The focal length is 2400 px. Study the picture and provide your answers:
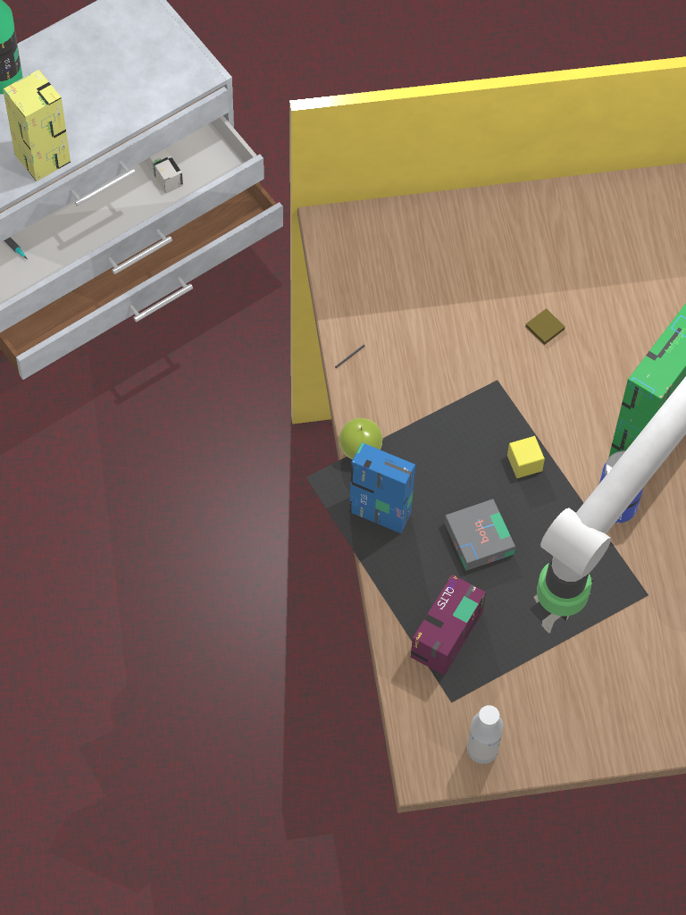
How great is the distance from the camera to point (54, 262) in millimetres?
4572

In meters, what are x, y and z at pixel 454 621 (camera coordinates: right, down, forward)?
(0.168, 0.247, 3.621)

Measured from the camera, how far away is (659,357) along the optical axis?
3588mm

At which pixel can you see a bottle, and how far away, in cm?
[485,735], 350.7 cm

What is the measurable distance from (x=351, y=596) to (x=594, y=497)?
1.479 meters

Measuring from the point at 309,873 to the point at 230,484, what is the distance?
798 millimetres

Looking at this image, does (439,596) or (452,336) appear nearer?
(439,596)

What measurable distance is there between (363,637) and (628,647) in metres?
0.920

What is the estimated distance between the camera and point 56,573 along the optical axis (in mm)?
4570

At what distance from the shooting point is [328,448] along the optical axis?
4.706 meters

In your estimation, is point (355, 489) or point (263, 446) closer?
point (355, 489)

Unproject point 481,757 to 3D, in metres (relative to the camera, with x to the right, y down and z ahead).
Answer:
(0.206, 0.446, 3.575)

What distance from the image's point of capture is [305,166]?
395.6cm

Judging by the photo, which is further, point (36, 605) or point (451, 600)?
point (36, 605)

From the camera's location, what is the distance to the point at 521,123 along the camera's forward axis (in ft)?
12.926

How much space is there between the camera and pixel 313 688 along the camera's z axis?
14.659ft

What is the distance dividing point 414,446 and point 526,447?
0.182 metres

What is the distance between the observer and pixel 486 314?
3966 millimetres
